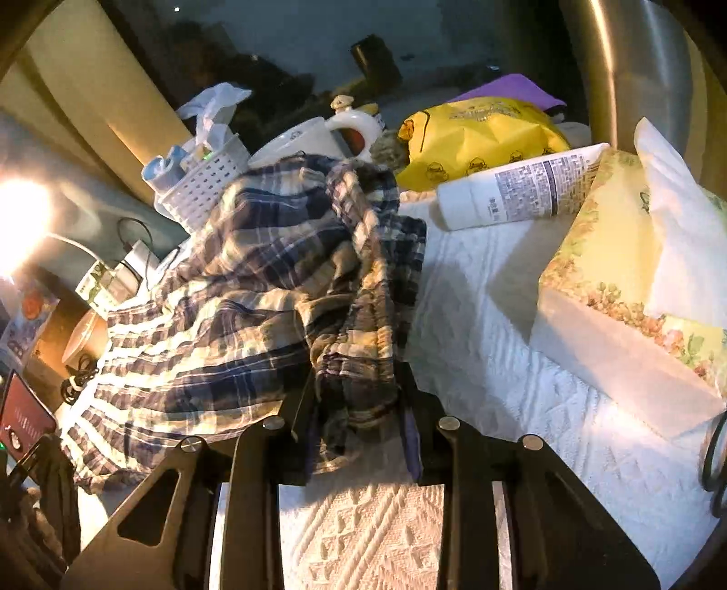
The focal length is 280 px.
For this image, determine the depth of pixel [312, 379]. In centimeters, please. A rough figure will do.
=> Depth: 10 cm.
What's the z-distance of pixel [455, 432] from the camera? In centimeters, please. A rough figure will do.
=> Somewhere near 7 cm.
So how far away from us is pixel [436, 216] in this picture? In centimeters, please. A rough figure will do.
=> Roughly 19 cm.
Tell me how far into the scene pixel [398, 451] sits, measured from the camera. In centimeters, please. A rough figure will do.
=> 11 cm.
